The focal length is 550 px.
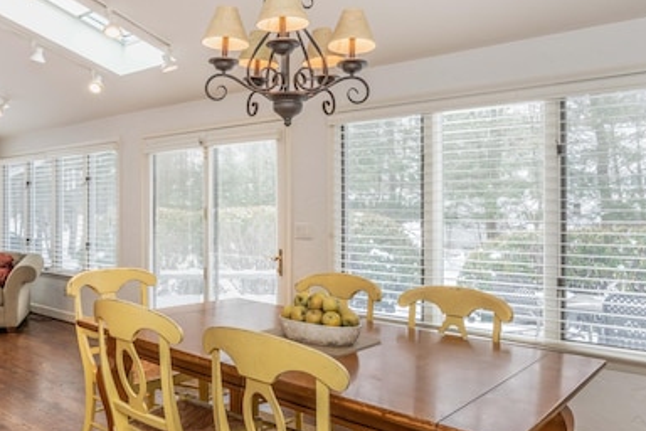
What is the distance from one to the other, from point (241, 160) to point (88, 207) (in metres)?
2.40

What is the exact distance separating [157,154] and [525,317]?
11.7 feet

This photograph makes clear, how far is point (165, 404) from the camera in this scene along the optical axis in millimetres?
1894

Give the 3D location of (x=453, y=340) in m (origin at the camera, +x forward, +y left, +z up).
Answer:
(2.47, -0.55, -0.54)

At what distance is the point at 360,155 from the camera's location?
154 inches

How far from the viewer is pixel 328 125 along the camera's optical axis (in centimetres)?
400

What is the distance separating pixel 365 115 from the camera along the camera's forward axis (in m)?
3.84

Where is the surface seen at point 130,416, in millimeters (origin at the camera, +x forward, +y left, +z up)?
(2076, 754, -786)

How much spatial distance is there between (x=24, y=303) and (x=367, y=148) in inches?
173

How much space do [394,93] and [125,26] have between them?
1901 mm

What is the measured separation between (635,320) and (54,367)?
13.4ft

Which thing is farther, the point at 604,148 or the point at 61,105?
the point at 61,105

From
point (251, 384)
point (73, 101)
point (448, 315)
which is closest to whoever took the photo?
point (251, 384)

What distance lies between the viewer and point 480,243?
3.47m

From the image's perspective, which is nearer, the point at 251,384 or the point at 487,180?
the point at 251,384

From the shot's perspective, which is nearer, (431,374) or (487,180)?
(431,374)

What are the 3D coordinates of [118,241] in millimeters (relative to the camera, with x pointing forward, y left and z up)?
(5564, 2146, -274)

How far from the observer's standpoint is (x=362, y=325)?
269cm

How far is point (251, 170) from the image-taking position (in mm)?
4509

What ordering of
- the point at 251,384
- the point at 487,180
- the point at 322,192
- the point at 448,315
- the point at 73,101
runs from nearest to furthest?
the point at 251,384 < the point at 448,315 < the point at 487,180 < the point at 322,192 < the point at 73,101

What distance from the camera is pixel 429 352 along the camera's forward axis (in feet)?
7.28

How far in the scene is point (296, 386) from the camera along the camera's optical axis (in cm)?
173

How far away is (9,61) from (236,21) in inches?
145
